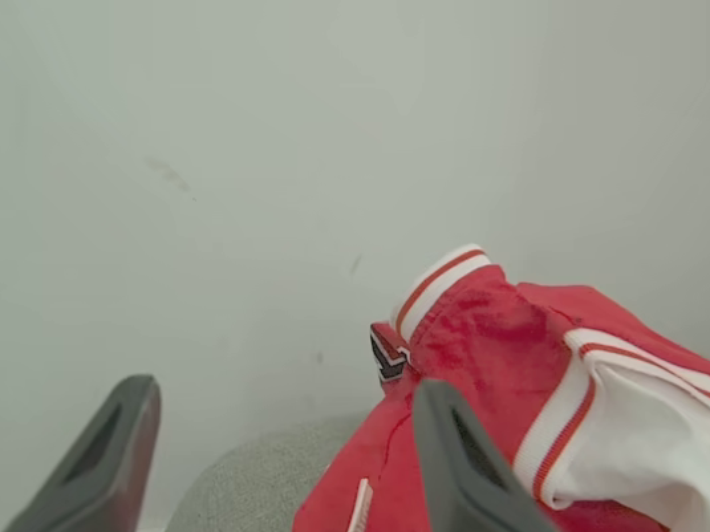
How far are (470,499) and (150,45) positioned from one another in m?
0.475

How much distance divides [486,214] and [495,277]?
379 millimetres

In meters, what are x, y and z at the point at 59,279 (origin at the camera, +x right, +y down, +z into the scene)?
(-0.243, 0.010, 0.513)

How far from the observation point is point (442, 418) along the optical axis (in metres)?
0.095

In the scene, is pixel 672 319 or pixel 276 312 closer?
pixel 276 312

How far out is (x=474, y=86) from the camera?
56.9cm

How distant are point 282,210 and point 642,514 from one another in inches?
16.10

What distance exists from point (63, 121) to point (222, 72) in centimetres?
12.4

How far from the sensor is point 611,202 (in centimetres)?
64.4

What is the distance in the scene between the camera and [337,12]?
518 millimetres

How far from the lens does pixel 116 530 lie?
0.258ft

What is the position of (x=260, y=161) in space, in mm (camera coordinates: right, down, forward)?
(-78, -84, 535)

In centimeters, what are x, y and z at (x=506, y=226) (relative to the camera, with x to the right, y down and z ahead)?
(13.6, -3.5, 62.2)

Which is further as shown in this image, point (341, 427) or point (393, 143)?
point (393, 143)

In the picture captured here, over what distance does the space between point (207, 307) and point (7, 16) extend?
10.20 inches

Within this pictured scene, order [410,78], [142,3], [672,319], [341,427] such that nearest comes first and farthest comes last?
[341,427] → [142,3] → [410,78] → [672,319]

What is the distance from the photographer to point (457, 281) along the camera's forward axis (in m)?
0.247

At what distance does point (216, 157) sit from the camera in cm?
52.3

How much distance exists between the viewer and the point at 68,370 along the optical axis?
1.764ft

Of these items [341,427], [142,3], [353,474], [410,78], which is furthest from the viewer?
[410,78]

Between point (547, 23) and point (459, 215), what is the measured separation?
16.6cm

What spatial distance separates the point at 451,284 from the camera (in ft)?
0.814

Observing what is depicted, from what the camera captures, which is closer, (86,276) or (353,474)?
(353,474)
